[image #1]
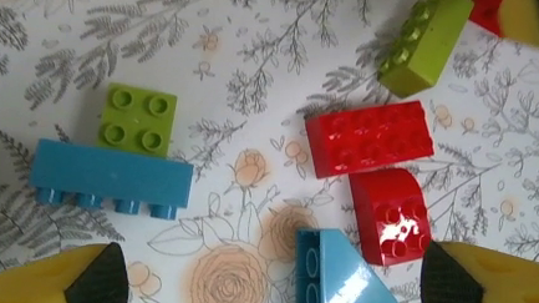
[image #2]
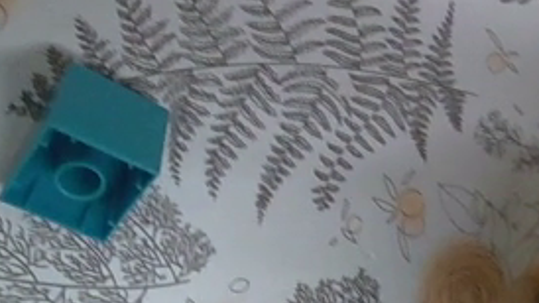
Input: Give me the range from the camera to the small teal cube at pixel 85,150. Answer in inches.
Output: 8.0
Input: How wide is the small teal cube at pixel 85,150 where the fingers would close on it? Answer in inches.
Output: 1.3
